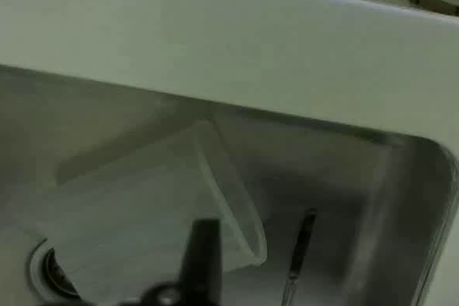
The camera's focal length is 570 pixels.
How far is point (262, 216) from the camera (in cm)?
68.9
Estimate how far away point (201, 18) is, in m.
0.45
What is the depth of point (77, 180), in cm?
63.7
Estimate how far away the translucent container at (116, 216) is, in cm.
64.4
